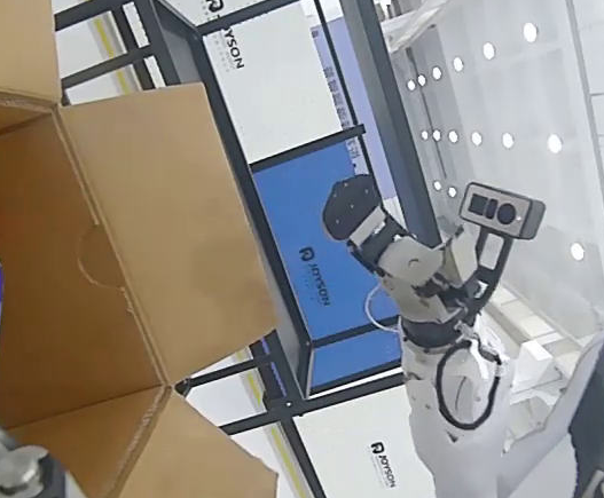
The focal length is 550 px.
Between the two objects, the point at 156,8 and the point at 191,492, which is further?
the point at 156,8

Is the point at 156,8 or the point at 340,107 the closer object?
the point at 156,8

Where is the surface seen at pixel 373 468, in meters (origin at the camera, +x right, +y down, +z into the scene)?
(0.439, 1.367, 3.272)

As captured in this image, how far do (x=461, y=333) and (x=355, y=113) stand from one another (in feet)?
8.514

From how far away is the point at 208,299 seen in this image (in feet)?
1.577

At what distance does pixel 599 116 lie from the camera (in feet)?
19.229

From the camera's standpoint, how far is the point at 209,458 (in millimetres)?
411

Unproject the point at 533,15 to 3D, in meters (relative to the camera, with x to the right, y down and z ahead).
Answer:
(2.608, -2.636, 6.279)

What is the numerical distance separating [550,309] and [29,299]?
753.7 centimetres

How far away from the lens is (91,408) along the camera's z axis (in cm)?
44.6

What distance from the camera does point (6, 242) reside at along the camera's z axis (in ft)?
1.422

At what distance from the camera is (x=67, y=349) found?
0.447 meters

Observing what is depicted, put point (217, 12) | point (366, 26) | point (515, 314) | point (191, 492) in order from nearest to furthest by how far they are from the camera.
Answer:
point (191, 492), point (366, 26), point (217, 12), point (515, 314)

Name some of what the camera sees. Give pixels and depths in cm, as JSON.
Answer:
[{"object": "box", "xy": [133, 255], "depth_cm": 44.7}]

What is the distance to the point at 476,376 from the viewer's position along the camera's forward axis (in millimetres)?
504

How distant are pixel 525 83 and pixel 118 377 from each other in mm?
7143

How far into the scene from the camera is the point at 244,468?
1.435 ft

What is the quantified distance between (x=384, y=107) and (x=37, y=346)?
701mm
